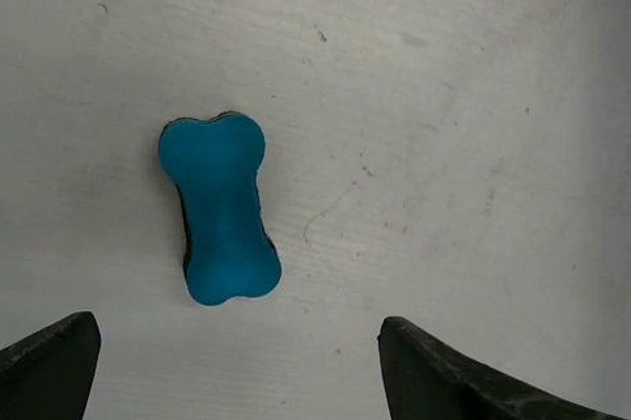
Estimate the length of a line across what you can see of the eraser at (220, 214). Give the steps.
Actual span ≈ 6.8 cm
Endpoints: (208, 121), (232, 297)
Span in pixels = √((232 − 208)² + (297 − 121)²) = 178 px
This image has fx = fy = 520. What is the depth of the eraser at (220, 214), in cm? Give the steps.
Distance from the camera = focal length × actual span / span in pixels = 520 × 6.8 / 178 = 19.9 cm
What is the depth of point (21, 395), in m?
0.10
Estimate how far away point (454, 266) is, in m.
0.24
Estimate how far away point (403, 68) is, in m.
0.21
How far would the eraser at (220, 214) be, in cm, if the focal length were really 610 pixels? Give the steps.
Distance from the camera = focal length × actual span / span in pixels = 610 × 6.8 / 178 = 23.3 cm
